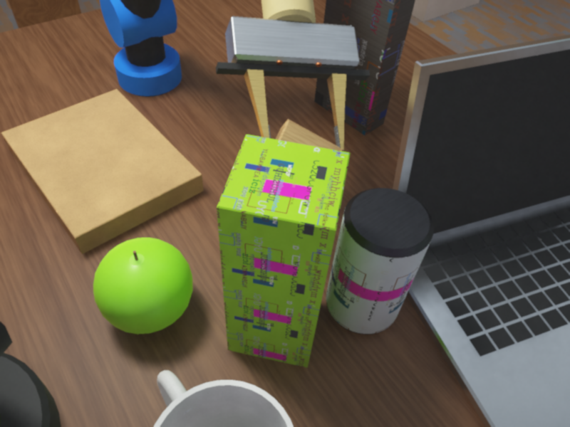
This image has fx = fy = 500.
Operator: depth of the box @ <278, 245>
Answer in centimetres. Digits only.
Robot: 29.3
Operator: what is distance of the can @ <377, 258> to the camera
Answer in centimetres. Digits only.
Robot: 34.7
Operator: Which of these two is further from the camera: the spot at pixel <516, 38>, the spot at pixel <201, 124>?
Robot: spot at pixel <516, 38>
Operator: So how far is the spot at pixel <556, 53> from the can @ <377, 258>? Answer in centimetres. Digits only.
Robot: 22.3
Operator: Report the depth value at the spot at pixel <381, 0>. Answer in centimetres. Digits only.
Robot: 49.0
Operator: Say the depth of the spot at pixel <201, 372>. Answer in centimetres. Digits only.
Robot: 40.3
Operator: farther from camera: the spot at pixel <459, 269> or the spot at pixel <556, 53>?
Robot: spot at pixel <459, 269>
Operator: Judging from the image, how far is the box @ <278, 245> from the spot at pixel <459, 269>? Answer in centimetres. Digits only.
Robot: 24.5
